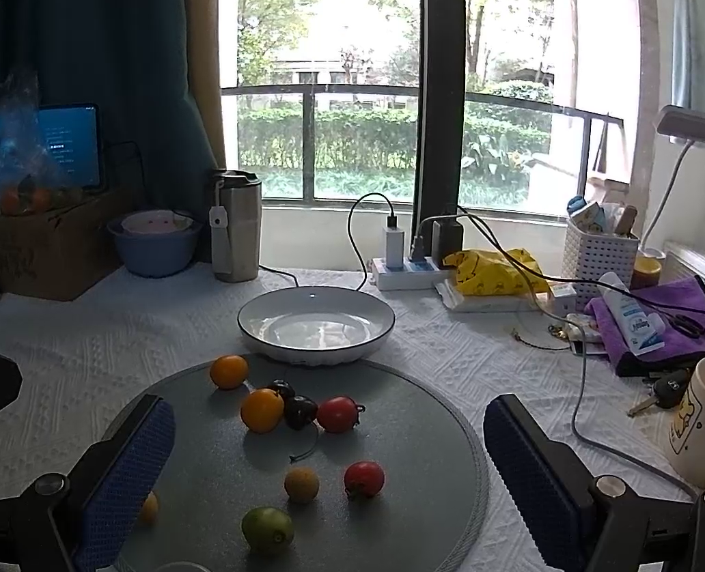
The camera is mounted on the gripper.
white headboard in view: False.
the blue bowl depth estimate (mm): 584
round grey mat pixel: 403,517
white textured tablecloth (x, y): 75,353
